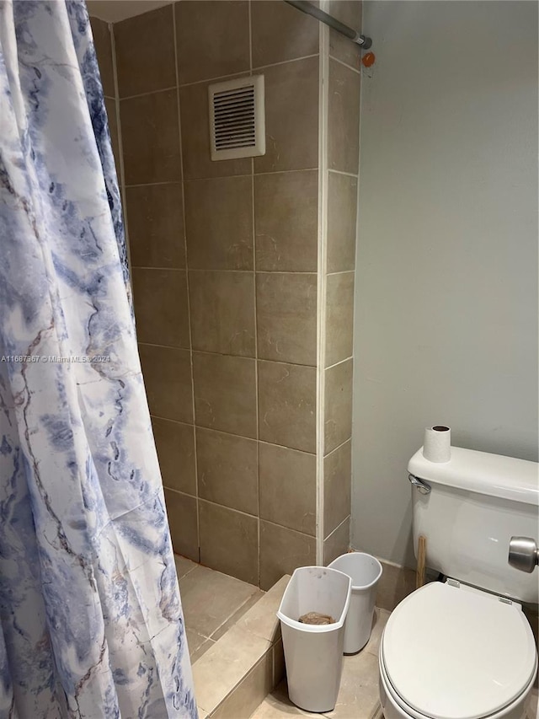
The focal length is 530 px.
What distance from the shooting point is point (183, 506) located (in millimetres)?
2066

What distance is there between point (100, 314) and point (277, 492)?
120 centimetres

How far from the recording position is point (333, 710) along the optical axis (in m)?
1.55

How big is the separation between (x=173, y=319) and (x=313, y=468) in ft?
2.40

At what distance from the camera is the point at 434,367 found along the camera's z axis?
1.63 m

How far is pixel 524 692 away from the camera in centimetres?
115

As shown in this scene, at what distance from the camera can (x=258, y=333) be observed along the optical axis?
1.71 meters

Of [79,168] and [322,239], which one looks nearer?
[79,168]

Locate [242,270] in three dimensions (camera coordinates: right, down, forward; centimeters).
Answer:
(-9, -29, 169)

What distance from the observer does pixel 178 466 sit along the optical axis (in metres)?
2.04

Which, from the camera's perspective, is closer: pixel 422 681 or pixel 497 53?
pixel 422 681

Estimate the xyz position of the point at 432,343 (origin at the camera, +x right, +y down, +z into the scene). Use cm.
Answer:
(50, -5, 162)

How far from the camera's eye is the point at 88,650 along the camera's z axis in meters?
0.75

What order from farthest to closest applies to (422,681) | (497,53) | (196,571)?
(196,571)
(497,53)
(422,681)

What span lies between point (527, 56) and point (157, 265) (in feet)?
4.20

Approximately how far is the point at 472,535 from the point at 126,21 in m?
1.97

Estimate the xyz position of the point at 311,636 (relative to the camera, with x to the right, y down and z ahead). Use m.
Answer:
(0.12, 0.77, 1.47)

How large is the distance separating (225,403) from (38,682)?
1.10m

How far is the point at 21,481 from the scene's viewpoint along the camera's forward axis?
0.73 meters

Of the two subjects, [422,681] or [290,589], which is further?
[290,589]

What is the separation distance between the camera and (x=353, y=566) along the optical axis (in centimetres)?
185

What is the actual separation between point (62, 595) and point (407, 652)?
2.89ft

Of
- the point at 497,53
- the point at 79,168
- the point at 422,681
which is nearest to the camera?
the point at 79,168
